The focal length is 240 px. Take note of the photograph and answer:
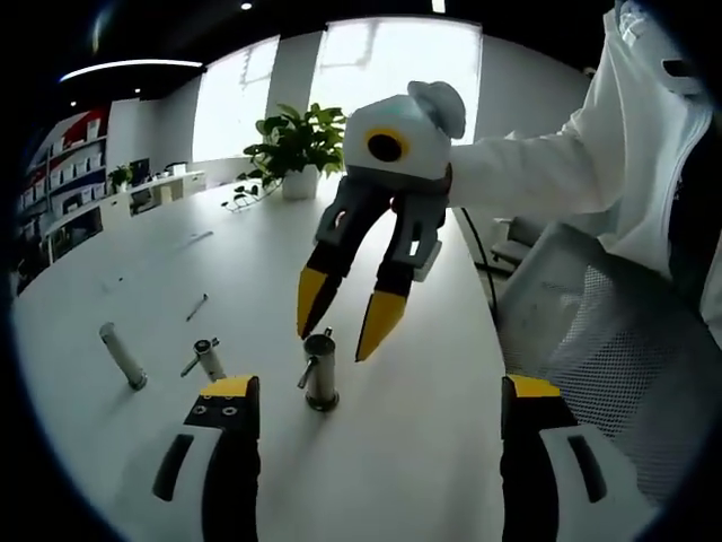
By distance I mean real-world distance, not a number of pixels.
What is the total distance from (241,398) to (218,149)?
386.2cm

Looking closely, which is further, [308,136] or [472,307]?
[308,136]

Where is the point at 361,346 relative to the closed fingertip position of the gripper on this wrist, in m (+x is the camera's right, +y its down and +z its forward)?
(-0.012, -0.015, 0.030)

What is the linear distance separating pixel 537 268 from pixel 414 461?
0.27 m

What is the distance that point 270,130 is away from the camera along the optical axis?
0.65 metres

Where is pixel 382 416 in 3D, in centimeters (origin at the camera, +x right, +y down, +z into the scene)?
(0.6, 10.9, 16.4)

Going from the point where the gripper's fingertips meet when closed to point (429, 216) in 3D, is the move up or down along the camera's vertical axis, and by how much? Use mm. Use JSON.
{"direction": "up", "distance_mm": 103}

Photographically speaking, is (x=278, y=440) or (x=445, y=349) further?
(x=445, y=349)

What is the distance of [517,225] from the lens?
1.61 m

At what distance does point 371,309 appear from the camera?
0.494 feet

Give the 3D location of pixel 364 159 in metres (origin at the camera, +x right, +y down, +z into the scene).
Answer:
(-0.007, -0.081, 0.151)

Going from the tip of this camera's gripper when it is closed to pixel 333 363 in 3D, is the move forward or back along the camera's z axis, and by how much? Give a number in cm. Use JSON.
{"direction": "forward", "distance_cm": 3.0}

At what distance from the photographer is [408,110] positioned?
0.12 meters

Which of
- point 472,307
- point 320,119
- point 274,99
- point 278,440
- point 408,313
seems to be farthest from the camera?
point 274,99

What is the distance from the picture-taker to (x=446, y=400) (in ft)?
0.60

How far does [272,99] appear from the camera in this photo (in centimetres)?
205.6

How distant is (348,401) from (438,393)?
0.08 meters

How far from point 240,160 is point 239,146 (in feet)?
0.78

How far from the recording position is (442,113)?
0.13 m

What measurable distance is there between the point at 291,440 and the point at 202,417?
9.9 centimetres

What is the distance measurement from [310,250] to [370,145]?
0.30 m

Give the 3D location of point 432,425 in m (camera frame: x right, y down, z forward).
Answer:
(0.046, 0.118, 0.159)

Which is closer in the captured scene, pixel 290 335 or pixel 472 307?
pixel 290 335

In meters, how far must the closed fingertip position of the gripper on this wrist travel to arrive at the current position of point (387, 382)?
0.09

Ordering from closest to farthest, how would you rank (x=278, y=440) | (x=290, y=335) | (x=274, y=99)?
(x=278, y=440) < (x=290, y=335) < (x=274, y=99)

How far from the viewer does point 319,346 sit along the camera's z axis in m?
0.14

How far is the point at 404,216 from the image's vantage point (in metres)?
0.17
